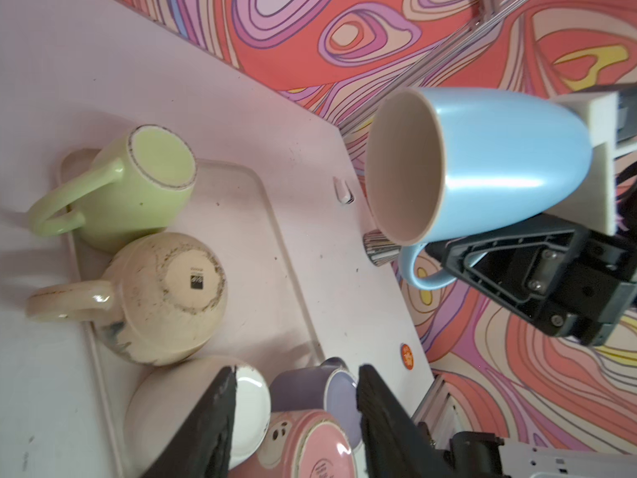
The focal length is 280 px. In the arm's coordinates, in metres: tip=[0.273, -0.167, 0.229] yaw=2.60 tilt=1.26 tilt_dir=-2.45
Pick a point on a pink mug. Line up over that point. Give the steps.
Pink mug: at (304, 449)
Where the gripper would land: (88, 424)
Error right in the image ≈ 0.113 m
Error up in the image ≈ -0.015 m
Image right, in the arm's axes = (cos(yaw), sin(yaw)) = (cos(2.60), sin(2.60)) = (-0.857, 0.516)
Image up, in the arm's axes = (-sin(yaw), cos(yaw)) = (-0.516, -0.857)
Move = error right * image right + error up * image up = 0.113 * (-0.857, 0.516) + (-0.015) * (-0.516, -0.857) = (-0.089, 0.071) m
Goal = tip + move = (0.273, -0.167) + (-0.089, 0.071) = (0.184, -0.096) m
Distance to move = sqrt((-0.089)^2 + 0.071^2) = 0.114 m
Lined up to begin with (within 0.02 m)? 0.114 >= 0.02, so no
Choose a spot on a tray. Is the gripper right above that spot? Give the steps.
Tray: at (265, 333)
Where the gripper would land: (88, 424)
Error right in the image ≈ 0.166 m
Error up in the image ≈ 0.099 m
Image right, in the arm's axes = (cos(yaw), sin(yaw)) = (cos(2.60), sin(2.60)) = (-0.857, 0.516)
Image up, in the arm's axes = (-sin(yaw), cos(yaw)) = (-0.516, -0.857)
Move = error right * image right + error up * image up = 0.166 * (-0.857, 0.516) + 0.099 * (-0.516, -0.857) = (-0.193, 0.001) m
Goal = tip + move = (0.273, -0.167) + (-0.193, 0.001) = (0.080, -0.166) m
Distance to move = sqrt((-0.193)^2 + 0.001^2) = 0.193 m
Lined up (within 0.02 m)? 0.193 >= 0.02, so no
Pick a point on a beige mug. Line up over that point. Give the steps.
Beige mug: at (154, 305)
Where the gripper would land: (88, 424)
Error right in the image ≈ -0.008 m (measured in the arm's xy plane; from this camera angle, the point appears right of the landing spot)
Error up in the image ≈ 0.060 m
Image right, in the arm's axes = (cos(yaw), sin(yaw)) = (cos(2.60), sin(2.60)) = (-0.857, 0.516)
Image up, in the arm's axes = (-sin(yaw), cos(yaw)) = (-0.516, -0.857)
Move = error right * image right + error up * image up = -0.008 * (-0.857, 0.516) + 0.060 * (-0.516, -0.857) = (-0.024, -0.056) m
Goal = tip + move = (0.273, -0.167) + (-0.024, -0.056) = (0.249, -0.223) m
Distance to move = sqrt((-0.024)^2 + (-0.056)^2) = 0.061 m
Lined up to begin with (within 0.02 m)? 0.061 >= 0.02, so no
